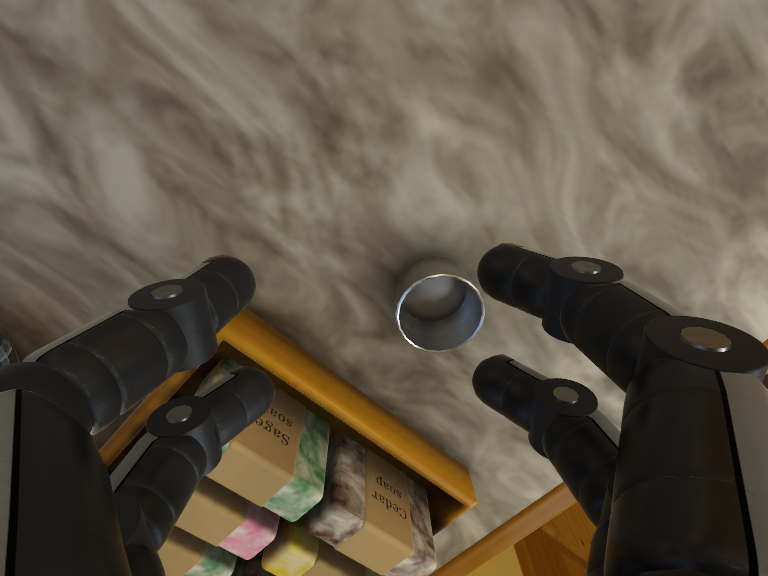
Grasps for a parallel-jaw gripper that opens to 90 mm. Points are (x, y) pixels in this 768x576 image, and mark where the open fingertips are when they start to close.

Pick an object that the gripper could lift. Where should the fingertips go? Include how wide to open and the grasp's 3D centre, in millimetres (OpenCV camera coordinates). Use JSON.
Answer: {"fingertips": [[376, 313], [493, 277]], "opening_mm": 68, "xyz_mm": [28, 4, 253]}

